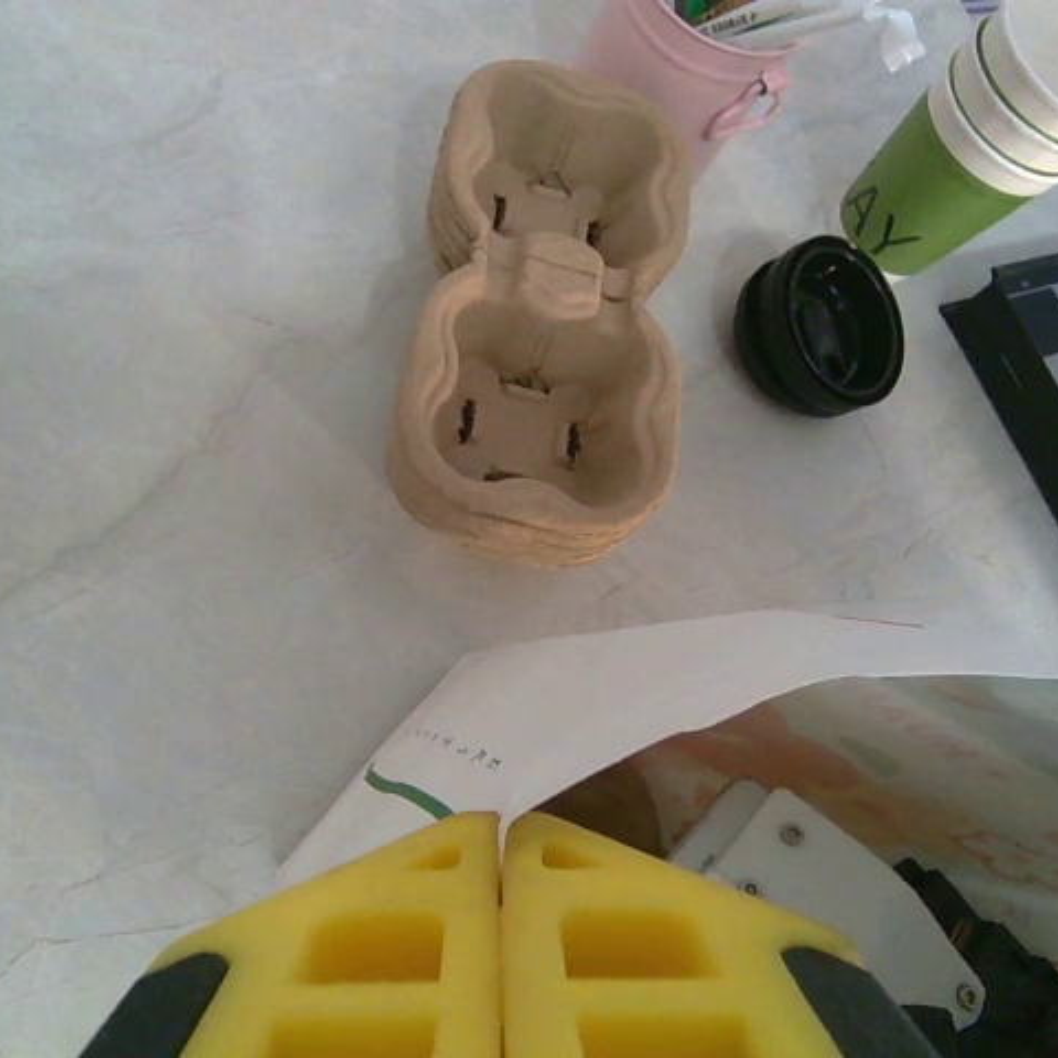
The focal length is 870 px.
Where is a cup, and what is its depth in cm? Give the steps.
Location: (717, 89)
Endpoints: (582, 55), (765, 122)
Apparent size = √((765 - 582)² + (122 - 55)²) = 195 px
Real size ≈ 9.5 cm
Distance from the camera = focal length · real size / apparent size = 870 · 9.5 / 195 = 42.4 cm
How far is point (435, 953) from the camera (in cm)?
7.0
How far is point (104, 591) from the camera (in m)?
0.333
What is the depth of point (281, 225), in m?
0.410
